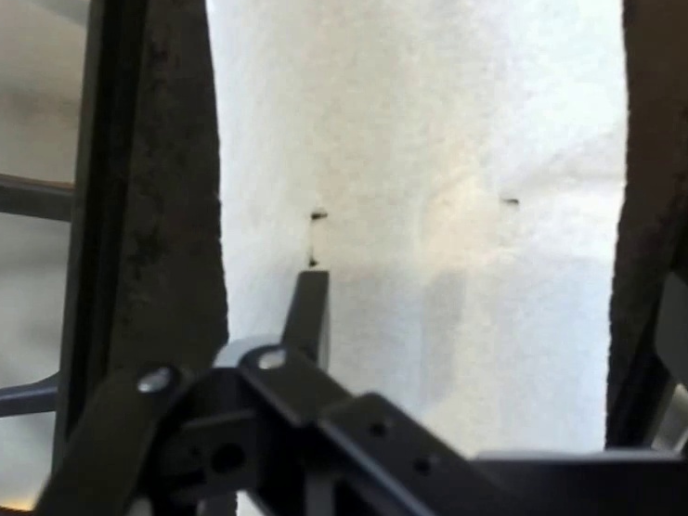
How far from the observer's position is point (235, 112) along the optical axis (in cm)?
16.5

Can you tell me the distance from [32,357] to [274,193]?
222 millimetres

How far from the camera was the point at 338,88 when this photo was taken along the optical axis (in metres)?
0.169

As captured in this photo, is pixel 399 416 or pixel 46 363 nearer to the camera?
pixel 399 416

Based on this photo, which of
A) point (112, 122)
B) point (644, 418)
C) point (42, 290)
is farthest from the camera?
point (42, 290)

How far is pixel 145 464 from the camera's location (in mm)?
94

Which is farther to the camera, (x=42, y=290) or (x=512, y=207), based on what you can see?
(x=42, y=290)

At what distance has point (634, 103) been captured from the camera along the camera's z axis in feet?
0.719

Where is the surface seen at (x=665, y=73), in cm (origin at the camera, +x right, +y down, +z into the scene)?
(10.4, -6.0, 21.6)

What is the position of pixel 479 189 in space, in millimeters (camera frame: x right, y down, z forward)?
(36, -18, 177)

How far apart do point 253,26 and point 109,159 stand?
2.84 inches

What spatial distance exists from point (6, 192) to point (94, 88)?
0.216ft

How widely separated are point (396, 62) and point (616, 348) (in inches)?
5.88

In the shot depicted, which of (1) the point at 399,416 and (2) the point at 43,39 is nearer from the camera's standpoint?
(1) the point at 399,416

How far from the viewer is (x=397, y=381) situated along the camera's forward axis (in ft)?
0.620

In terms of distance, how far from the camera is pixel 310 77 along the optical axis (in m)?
0.167

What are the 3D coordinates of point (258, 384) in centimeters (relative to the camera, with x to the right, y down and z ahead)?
(-1.4, 2.1, 11.2)

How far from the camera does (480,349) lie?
0.187 m

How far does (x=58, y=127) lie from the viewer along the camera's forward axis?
0.971 ft

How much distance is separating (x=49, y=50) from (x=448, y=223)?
19.8 centimetres

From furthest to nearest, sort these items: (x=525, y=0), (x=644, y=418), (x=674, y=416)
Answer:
1. (x=674, y=416)
2. (x=644, y=418)
3. (x=525, y=0)

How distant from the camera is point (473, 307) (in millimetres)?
184

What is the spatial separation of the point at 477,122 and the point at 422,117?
0.014 metres
